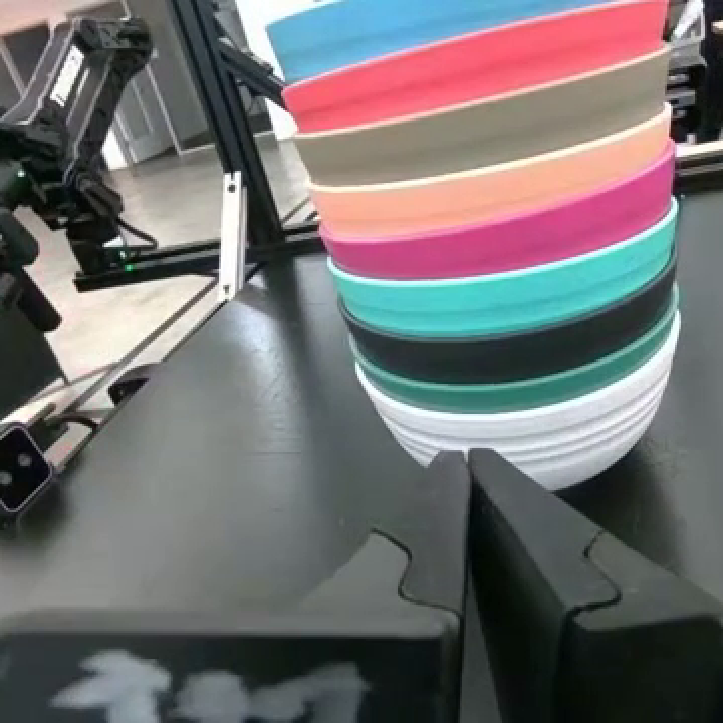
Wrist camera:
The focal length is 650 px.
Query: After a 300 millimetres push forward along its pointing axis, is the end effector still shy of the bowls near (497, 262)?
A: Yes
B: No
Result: B: No
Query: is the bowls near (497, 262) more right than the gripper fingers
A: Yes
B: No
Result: A: Yes
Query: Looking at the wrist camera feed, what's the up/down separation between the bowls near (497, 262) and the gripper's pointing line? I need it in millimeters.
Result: up by 10 millimetres
